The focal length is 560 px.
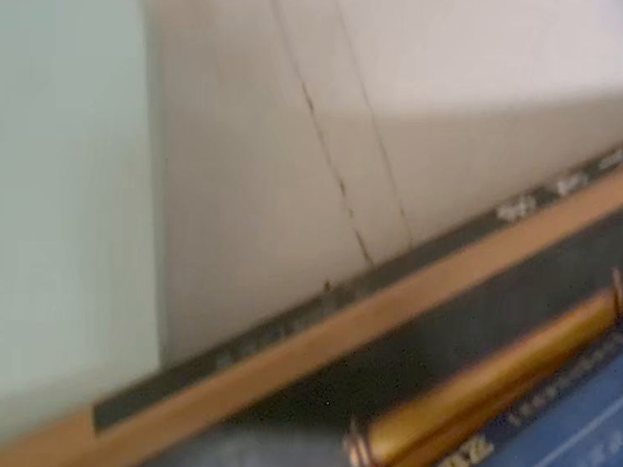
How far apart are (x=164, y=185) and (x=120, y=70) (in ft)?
0.068

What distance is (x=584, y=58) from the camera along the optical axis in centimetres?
12.5

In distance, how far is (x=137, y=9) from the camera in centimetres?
10.9

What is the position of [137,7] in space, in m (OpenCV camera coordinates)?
(-0.031, -0.037, 0.108)

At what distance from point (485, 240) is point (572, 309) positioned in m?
0.026

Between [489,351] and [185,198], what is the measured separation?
0.068m

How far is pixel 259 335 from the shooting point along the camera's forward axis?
0.101 meters

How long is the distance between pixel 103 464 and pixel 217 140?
0.060m

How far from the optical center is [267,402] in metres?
0.094

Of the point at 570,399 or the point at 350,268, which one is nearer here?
the point at 570,399

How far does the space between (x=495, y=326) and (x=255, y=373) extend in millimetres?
48

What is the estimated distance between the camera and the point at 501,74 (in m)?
0.122

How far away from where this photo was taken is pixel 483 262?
0.104 m

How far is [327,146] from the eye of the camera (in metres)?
0.119

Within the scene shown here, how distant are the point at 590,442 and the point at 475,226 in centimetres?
4.7

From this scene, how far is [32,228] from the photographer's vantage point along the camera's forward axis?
10.8 cm

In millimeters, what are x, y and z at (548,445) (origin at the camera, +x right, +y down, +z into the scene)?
(46, 39, 101)

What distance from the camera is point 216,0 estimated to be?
110 mm

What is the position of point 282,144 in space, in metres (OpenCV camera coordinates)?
(-0.006, -0.016, 0.117)

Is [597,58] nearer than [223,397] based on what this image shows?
No

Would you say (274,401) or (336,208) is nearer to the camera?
(274,401)
